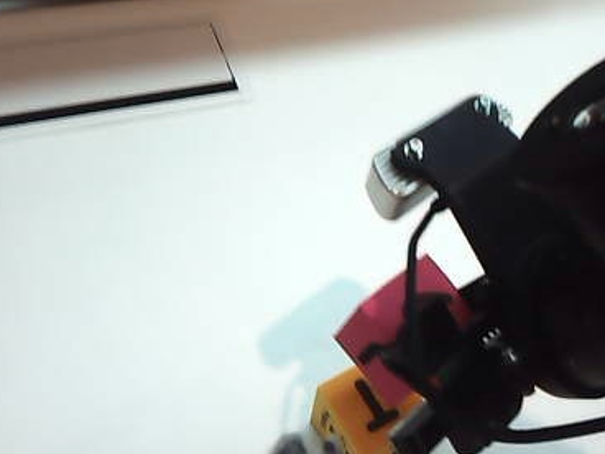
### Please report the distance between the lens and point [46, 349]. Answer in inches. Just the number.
19.8

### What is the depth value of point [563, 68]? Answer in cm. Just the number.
71.2

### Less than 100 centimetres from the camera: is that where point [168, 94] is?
Yep

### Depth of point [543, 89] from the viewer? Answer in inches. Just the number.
27.2

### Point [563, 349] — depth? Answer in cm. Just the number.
28.0

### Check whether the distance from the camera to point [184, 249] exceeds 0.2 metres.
Yep

